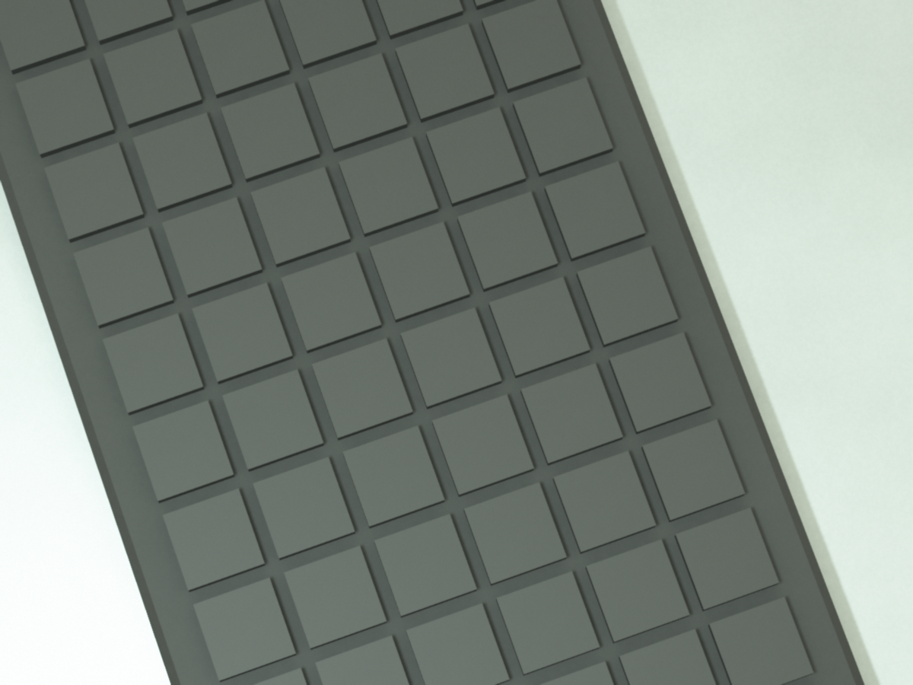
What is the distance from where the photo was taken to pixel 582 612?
0.59 meters

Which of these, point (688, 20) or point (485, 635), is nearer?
point (485, 635)

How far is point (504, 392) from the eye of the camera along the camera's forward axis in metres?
0.60

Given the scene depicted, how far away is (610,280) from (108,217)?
10.3cm

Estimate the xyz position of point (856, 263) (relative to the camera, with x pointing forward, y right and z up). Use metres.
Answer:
(0.625, 0.084, 0.016)

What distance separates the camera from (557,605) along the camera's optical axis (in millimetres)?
592

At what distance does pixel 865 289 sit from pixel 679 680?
0.10 m

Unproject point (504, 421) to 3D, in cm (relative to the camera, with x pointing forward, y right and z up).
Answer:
(59.9, 1.0, -1.6)

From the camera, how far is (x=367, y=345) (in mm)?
602

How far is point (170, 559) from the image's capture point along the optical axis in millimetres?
596

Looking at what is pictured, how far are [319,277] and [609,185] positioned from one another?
62 mm

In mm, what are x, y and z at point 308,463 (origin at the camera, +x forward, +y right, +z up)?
(600, -30, -24)

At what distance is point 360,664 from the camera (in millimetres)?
589

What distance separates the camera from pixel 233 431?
602mm

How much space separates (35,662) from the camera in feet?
1.99

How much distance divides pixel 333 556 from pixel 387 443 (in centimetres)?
2.5

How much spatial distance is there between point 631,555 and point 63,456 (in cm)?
11.9

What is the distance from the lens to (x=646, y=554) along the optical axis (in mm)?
594

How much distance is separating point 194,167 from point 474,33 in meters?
0.07
